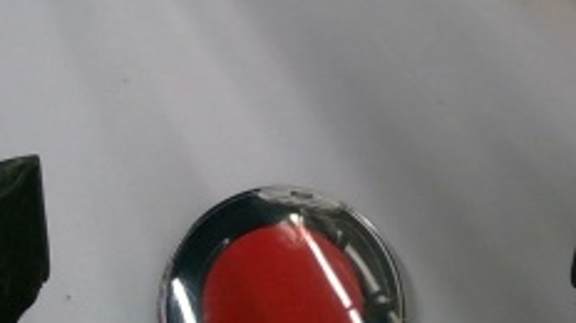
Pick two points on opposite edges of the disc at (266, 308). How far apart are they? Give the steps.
Real span ≈ 6.1 cm
Edges: (162, 308), (403, 308)
Span in the image = 403 − 162 = 241 px
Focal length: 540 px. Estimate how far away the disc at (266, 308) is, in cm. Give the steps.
Distance from the camera = focal length × real span ÷ span in the image = 540 × 6.1 ÷ 241 = 13.7 cm
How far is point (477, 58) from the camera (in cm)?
18.1
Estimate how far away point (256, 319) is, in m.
0.135
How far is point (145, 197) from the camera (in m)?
0.162
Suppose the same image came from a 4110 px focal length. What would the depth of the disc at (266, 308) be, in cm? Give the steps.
Distance from the camera = focal length × real span ÷ span in the image = 4110 × 6.1 ÷ 241 = 104.0 cm
